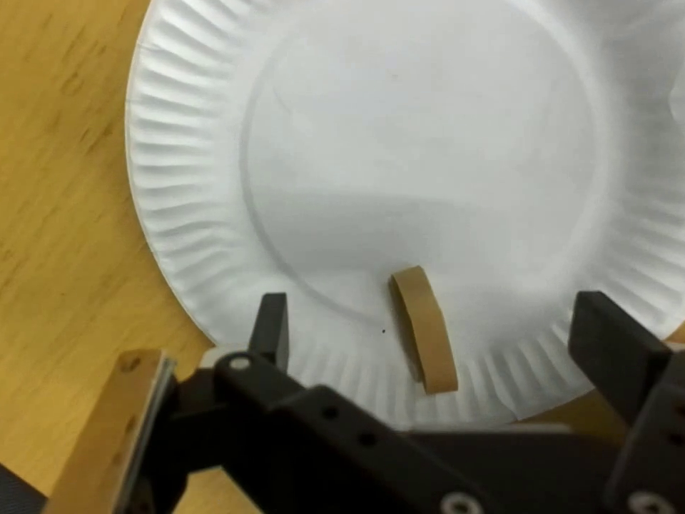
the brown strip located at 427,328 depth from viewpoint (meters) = 0.215
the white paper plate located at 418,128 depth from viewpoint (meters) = 0.199
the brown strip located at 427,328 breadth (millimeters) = 15
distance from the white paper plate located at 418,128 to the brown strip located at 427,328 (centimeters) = 8.0
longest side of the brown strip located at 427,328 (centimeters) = 5.7
